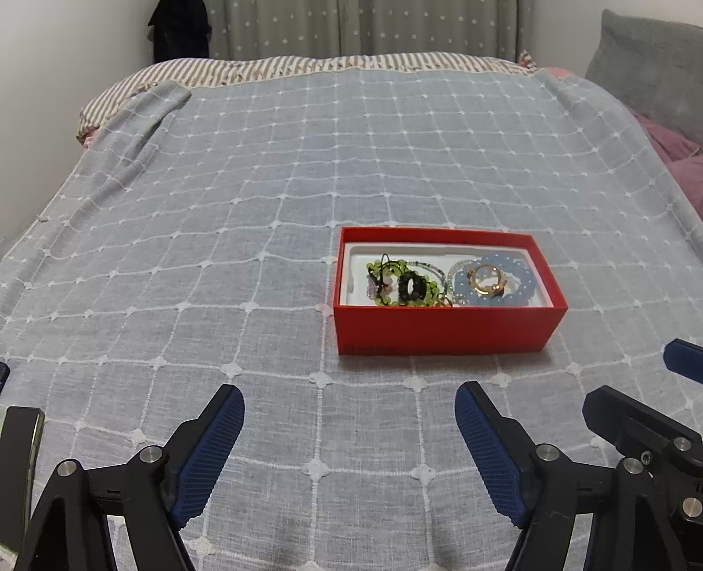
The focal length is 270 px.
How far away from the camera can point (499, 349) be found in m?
0.246

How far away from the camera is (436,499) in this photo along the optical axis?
0.171 meters

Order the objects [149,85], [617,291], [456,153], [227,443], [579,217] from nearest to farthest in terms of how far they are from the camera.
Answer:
[227,443]
[617,291]
[579,217]
[456,153]
[149,85]

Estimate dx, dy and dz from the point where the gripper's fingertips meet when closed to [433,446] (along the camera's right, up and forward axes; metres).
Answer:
(0.056, -0.069, 0.068)

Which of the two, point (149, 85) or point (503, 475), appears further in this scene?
point (149, 85)

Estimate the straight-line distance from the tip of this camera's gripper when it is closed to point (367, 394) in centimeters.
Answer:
10.7

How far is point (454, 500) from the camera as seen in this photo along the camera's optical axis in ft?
0.557

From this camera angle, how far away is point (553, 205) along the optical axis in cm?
42.5

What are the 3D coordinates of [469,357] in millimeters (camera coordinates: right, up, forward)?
(97, -51, 250)

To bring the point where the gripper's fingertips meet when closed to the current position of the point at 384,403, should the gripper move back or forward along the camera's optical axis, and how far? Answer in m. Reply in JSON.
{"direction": "forward", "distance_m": 0.094}

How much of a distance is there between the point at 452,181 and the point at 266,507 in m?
0.493

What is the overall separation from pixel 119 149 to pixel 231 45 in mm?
1993

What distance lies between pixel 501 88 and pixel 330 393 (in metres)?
0.837

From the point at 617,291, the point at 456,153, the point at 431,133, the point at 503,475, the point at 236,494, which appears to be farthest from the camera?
the point at 431,133

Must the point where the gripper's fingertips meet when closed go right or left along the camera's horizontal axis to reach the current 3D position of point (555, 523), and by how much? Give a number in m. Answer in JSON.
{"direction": "right", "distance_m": 0.045}

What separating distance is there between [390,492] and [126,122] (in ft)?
3.207

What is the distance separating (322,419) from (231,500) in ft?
0.290

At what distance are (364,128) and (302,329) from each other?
1.781 feet

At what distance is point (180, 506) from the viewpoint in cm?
5.7

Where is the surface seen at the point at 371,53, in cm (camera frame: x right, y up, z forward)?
(13.4, 163.5, 173.5)

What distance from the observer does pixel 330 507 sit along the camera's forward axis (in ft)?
0.559

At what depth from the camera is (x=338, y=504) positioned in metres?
0.172

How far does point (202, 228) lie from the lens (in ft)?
1.325

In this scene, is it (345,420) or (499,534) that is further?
(345,420)

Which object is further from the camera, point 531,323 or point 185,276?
point 185,276

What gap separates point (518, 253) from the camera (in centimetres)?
27.3

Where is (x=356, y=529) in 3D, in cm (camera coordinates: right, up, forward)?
(0.3, -14.3, 15.9)
